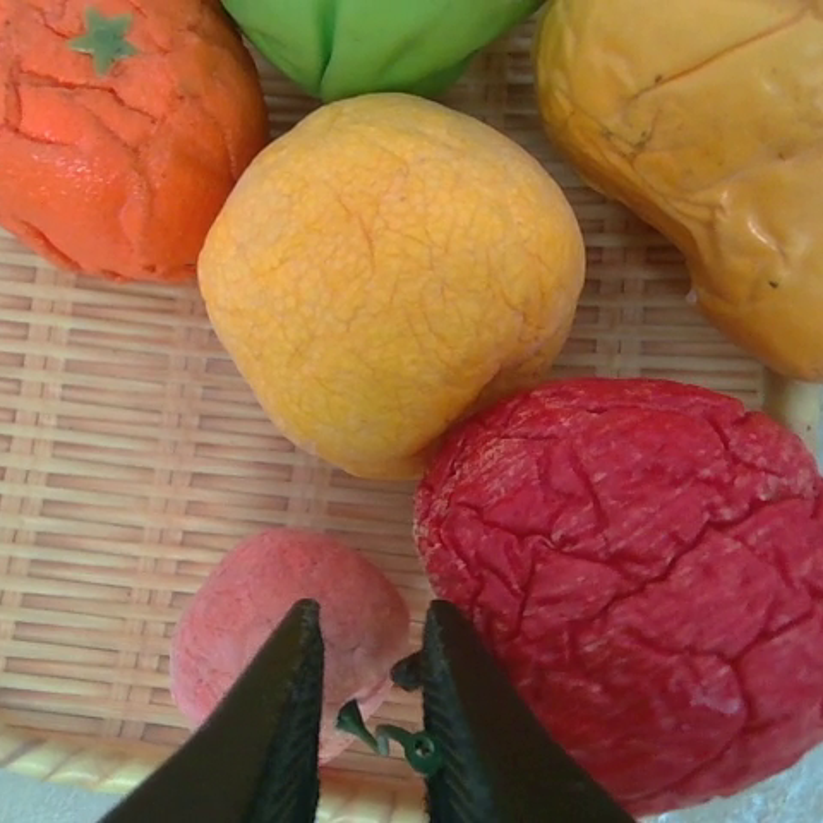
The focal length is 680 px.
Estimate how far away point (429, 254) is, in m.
0.090
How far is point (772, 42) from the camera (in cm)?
8.2
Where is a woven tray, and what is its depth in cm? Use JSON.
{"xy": [62, 450], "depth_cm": 15.2}
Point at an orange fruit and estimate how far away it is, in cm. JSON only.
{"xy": [391, 264], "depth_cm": 9.1}
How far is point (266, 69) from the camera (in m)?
0.147
